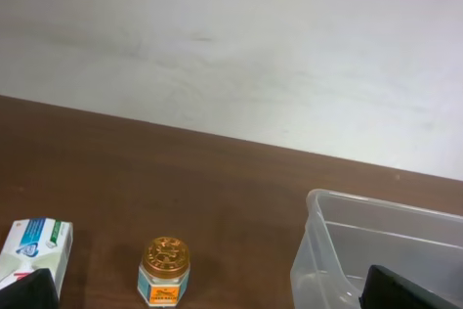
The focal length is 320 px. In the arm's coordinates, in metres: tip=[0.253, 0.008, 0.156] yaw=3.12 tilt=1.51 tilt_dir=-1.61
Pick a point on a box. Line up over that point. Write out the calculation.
Box: at (456, 253)
Spot straight below the gripper: below the picture
Offset right in the picture ≈ 0.269 m
Offset up in the picture ≈ 0.168 m
Picture right, in the arm's axes = (cos(yaw), sin(yaw)) = (cos(3.12), sin(3.12)) = (-1.000, 0.022)
Picture up, in the arm's axes = (-sin(yaw), cos(yaw)) = (-0.022, -1.000)
Move = offset right * picture right + offset up * picture up = 0.269 * (-1.000, 0.022) + 0.168 * (-0.022, -1.000) = (-0.273, -0.162) m
Goal = tip + move = (0.253, 0.008) + (-0.273, -0.162) = (-0.020, -0.154) m
Distance to move = sqrt((-0.273)^2 + (-0.162)^2) = 0.317 m
Lined up before moving (within 0.02 m)? 0.317 >= 0.02, so no
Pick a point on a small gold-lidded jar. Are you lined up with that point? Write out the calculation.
Small gold-lidded jar: at (165, 263)
Spot straight below the gripper: below the picture
Offset right in the picture ≈ -0.017 m
Offset up in the picture ≈ 0.120 m
Picture right, in the arm's axes = (cos(yaw), sin(yaw)) = (cos(3.12), sin(3.12)) = (-1.000, 0.022)
Picture up, in the arm's axes = (-sin(yaw), cos(yaw)) = (-0.022, -1.000)
Move = offset right * picture right + offset up * picture up = -0.017 * (-1.000, 0.022) + 0.120 * (-0.022, -1.000) = (0.014, -0.120) m
Goal = tip + move = (0.253, 0.008) + (0.014, -0.120) = (0.267, -0.112) m
Distance to move = sqrt(0.014^2 + (-0.120)^2) = 0.121 m
Lined up (within 0.02 m)? 0.121 >= 0.02, so no
